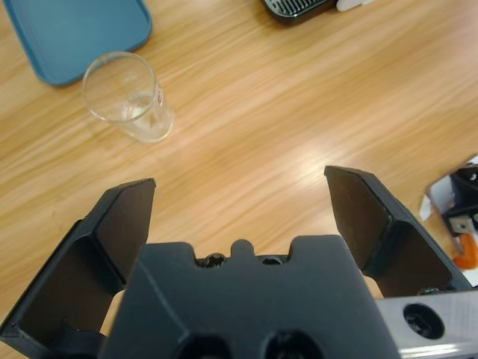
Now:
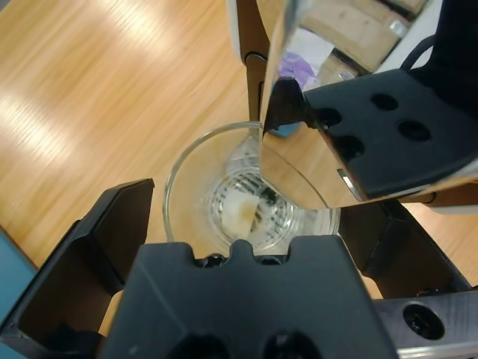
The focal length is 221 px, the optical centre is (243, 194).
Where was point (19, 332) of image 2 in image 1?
on the gripper
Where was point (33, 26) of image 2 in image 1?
out of view
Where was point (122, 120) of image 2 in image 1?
out of view
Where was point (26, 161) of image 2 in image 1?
out of view
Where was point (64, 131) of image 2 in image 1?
out of view
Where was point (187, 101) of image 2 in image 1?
out of view
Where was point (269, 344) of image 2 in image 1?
on the gripper
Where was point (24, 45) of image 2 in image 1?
out of view
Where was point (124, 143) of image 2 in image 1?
out of view
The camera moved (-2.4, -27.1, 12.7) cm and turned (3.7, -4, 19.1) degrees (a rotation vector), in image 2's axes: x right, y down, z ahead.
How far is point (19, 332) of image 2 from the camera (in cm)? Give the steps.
In image 1: it moves with the camera, so can't triangulate
Depth by eye: about 5.0 cm
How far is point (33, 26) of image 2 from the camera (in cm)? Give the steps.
In image 1: out of view, so can't triangulate
Depth by eye: about 22.1 cm
